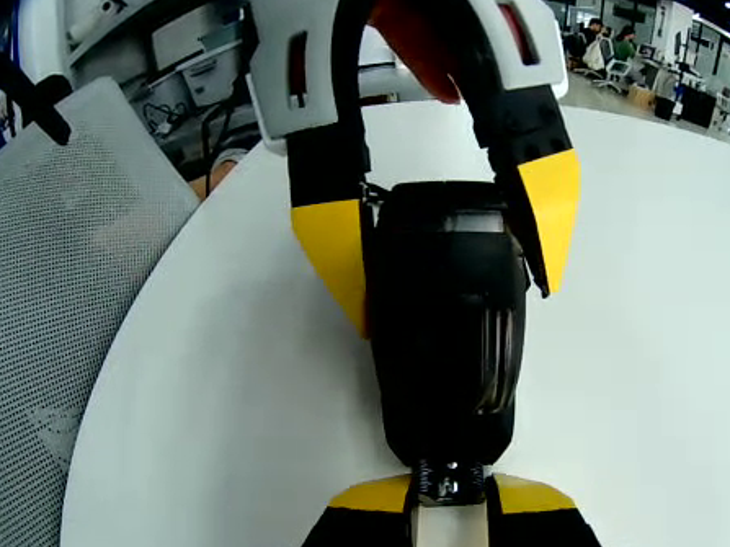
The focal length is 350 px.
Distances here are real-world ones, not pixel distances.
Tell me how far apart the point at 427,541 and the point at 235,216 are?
287 mm

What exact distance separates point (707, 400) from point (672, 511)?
6.4cm

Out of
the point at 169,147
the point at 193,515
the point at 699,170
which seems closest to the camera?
the point at 193,515

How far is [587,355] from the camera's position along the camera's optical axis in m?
0.137

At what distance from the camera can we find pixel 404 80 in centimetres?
88.3

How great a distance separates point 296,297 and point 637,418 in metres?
0.191

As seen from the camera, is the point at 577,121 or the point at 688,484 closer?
the point at 688,484

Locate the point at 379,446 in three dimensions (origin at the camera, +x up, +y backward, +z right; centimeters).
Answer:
(-6.9, -12.8, 0.4)

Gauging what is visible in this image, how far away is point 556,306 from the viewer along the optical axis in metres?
0.162

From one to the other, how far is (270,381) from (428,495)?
9.8cm

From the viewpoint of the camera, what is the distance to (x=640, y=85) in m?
2.858

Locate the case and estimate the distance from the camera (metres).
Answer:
(449, 324), 0.090 metres

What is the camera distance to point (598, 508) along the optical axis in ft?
0.280

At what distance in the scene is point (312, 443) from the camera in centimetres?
13.4

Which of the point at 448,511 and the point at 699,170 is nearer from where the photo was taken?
the point at 448,511

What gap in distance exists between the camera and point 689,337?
126 mm

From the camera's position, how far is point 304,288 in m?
0.209

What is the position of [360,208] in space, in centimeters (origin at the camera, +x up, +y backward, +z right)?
(1.9, -10.1, -0.2)
